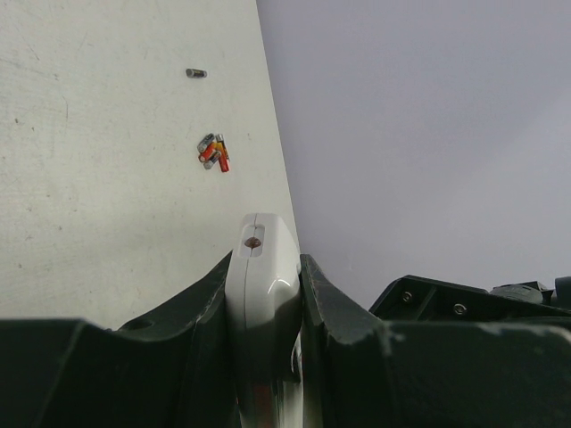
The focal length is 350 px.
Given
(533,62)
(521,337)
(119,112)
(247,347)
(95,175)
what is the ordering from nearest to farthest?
(521,337)
(247,347)
(95,175)
(119,112)
(533,62)

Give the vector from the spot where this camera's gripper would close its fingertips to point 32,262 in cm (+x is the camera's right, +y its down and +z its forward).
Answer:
(-16.6, 1.3, 8.6)

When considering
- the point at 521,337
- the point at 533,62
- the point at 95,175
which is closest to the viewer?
the point at 521,337

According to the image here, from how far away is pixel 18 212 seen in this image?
231 millimetres

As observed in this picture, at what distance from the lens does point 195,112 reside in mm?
469

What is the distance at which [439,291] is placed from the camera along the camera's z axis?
0.201 m

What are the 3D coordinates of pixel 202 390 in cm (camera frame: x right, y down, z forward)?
(-1.7, 3.6, 7.3)

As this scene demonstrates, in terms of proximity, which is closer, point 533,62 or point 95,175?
point 95,175

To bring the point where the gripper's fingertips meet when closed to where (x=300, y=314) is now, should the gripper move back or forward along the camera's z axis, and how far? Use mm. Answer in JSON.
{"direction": "back", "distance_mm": 41}

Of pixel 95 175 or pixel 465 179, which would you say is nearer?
pixel 95 175

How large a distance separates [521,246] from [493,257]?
0.054 m

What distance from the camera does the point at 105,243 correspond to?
0.296m

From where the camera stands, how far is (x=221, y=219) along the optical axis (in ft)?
1.610

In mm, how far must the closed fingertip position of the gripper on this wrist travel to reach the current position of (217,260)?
327

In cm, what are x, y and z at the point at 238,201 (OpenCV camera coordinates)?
(-7.0, -2.5, 54.9)

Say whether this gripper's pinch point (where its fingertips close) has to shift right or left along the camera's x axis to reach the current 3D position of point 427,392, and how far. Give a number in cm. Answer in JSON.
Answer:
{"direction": "right", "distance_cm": 1.7}

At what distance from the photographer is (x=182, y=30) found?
0.467 m

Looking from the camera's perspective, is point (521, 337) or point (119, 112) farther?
point (119, 112)

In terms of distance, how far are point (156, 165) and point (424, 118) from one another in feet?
1.905

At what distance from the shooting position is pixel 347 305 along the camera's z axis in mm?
89

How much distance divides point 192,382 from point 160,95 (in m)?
0.395

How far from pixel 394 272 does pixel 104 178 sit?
63.8 centimetres

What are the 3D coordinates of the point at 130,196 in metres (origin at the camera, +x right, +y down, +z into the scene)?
(-0.145, -0.020, 0.331)

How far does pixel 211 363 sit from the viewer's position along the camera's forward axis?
0.082 m

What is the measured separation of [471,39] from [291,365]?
2.631 ft

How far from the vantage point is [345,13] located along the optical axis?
76.7 centimetres

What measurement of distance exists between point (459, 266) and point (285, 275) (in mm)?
738
